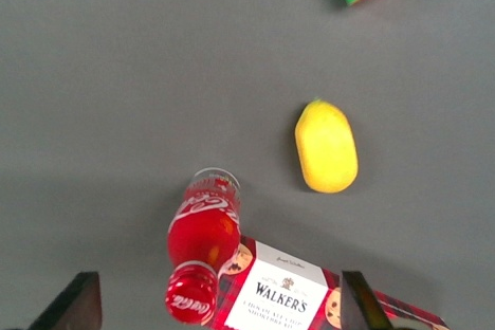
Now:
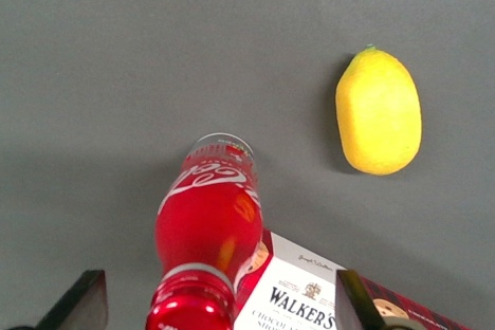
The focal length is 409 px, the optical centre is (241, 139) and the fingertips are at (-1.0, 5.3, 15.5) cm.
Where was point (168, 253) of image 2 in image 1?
[177, 255]
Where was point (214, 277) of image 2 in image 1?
[204, 268]
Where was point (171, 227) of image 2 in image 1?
[179, 240]
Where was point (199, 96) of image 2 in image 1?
[192, 140]
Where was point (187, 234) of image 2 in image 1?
[189, 244]
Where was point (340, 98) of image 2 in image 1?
[297, 138]
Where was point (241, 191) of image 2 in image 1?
[223, 214]
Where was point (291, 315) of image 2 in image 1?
[273, 303]
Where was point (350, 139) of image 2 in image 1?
[306, 168]
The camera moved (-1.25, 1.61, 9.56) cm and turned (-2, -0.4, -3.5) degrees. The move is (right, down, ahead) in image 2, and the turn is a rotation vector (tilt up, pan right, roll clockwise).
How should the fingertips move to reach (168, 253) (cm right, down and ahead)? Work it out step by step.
Same point in image 1: (177, 255)
Lens distortion: small
Without the rotation = (177, 255) rotated by (2, 0.4, 3.5) degrees = (174, 236)
Parallax in y = 236 - 253 = -17 px
Pixels from centre = 236 - 139 = 97 px
Depth = (focal length × move down - pixels from centre × move ahead) / parallax = (409 × 1.61 - 97 × 9.56) / (-17) = (658.49 - 927.32) / (-17) = -268.83 / (-17) = 15.8 cm
Right of the camera = (x - centre x) × depth / focal length = (168 - 241) × 15.8 / 409 = -2.8 cm
Down from the camera = (y - centre y) × depth / focal length = (253 - 139) × 15.8 / 409 = 4.4 cm
Offset = (right, down, depth) - fingertips = (-2.8, 4.4, 15.8) - (-1.0, 5.3, 15.5) = (-1.8, -0.9, 0.3) cm
Between the fingers? yes
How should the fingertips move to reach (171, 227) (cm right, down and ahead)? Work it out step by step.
Same point in image 1: (179, 240)
Lens distortion: small
Without the rotation = (179, 240) rotated by (2, 0.4, 3.5) degrees = (177, 221)
Parallax in x = 177 - 171 = 6 px, too small to triangulate
Depth by eye ≈ 17.2 cm
Right of the camera = (x - centre x) × depth / focal length = (171 - 241) × 17.2 / 409 = -2.9 cm
Down from the camera = (y - centre y) × depth / focal length = (227 - 139) × 17.2 / 409 = 3.7 cm
Offset = (right, down, depth) - fingertips = (-2.9, 3.7, 17.2) - (-1.0, 5.3, 15.5) = (-1.9, -1.6, 1.7) cm
Between the fingers? no
